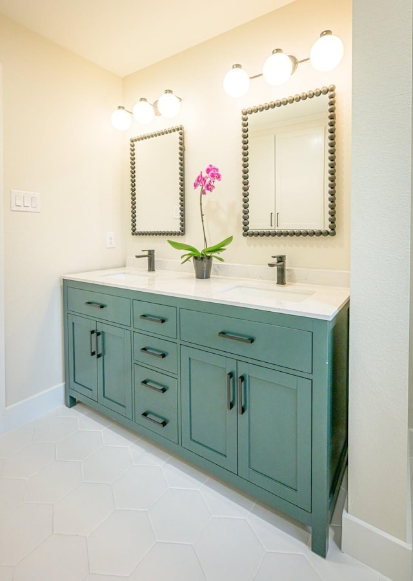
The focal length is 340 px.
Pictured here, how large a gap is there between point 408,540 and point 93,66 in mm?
3010

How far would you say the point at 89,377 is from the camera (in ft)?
6.91

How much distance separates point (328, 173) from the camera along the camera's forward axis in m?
1.67

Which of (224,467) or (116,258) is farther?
(116,258)

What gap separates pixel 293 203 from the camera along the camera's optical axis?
5.86 ft

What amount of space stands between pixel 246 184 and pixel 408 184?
101 centimetres

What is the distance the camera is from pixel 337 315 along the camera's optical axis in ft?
4.23

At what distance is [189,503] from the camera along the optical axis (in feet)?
4.79

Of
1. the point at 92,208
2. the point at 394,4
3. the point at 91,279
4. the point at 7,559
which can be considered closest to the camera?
the point at 394,4

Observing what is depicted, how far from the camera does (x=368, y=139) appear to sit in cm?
109

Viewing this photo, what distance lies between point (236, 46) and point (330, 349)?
1.78 m

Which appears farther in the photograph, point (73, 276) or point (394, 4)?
point (73, 276)

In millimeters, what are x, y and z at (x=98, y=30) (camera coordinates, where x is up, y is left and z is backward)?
(1503, 625, -1990)

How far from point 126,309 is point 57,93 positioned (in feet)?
4.80

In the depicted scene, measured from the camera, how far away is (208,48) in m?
2.07

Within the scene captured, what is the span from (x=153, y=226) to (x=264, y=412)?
5.12ft

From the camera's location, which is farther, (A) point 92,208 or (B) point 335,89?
(A) point 92,208

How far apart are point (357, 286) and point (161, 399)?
1.07 metres

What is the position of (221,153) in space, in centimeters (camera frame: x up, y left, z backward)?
(82, -9, -205)

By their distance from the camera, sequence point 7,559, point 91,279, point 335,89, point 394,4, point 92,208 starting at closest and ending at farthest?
point 394,4 < point 7,559 < point 335,89 < point 91,279 < point 92,208

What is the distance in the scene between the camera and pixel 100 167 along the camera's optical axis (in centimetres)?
246

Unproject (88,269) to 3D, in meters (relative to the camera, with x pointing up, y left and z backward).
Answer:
(0.15, 0.84, -2.44)

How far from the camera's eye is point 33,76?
2023 mm
